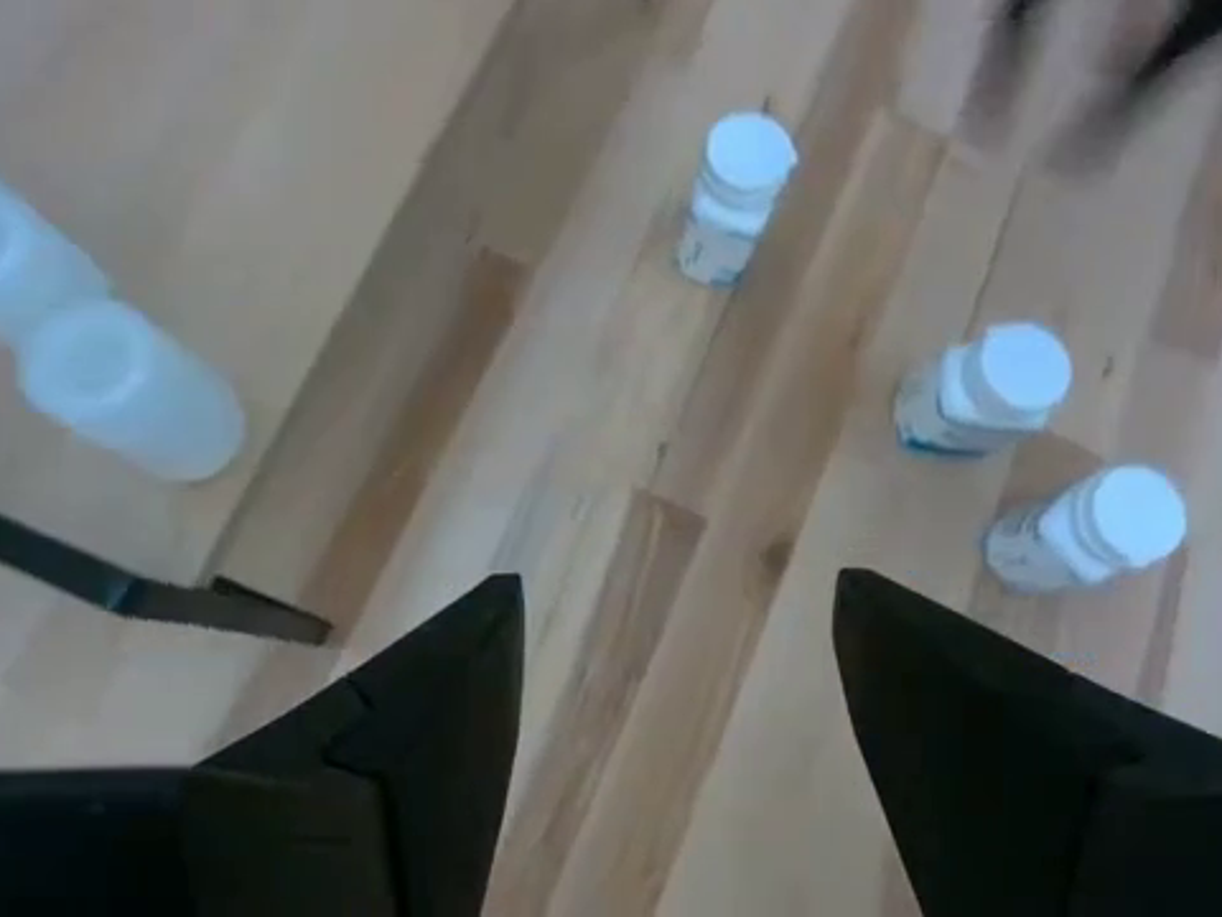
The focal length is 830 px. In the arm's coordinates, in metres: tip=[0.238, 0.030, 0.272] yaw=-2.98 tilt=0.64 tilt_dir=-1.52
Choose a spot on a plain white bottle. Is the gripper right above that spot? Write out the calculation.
Plain white bottle: at (113, 378)
Where the gripper would land: (577, 683)
Offset right in the picture ≈ -0.120 m
Offset up in the picture ≈ 0.063 m
Picture right, in the arm's axes = (cos(yaw), sin(yaw)) = (cos(-2.98), sin(-2.98)) = (-0.987, -0.161)
Picture up, in the arm's axes = (-sin(yaw), cos(yaw)) = (0.161, -0.987)
Move = offset right × picture right + offset up × picture up = -0.120 × (-0.987, -0.161) + 0.063 × (0.161, -0.987) = (0.129, -0.043) m
Goal = tip + move = (0.238, 0.030) + (0.129, -0.043) = (0.367, -0.013) m
Length of the move = √(0.129² + (-0.043)²) = 0.136 m
Lined up (within 0.02 m)? 0.136 ≥ 0.02, so no
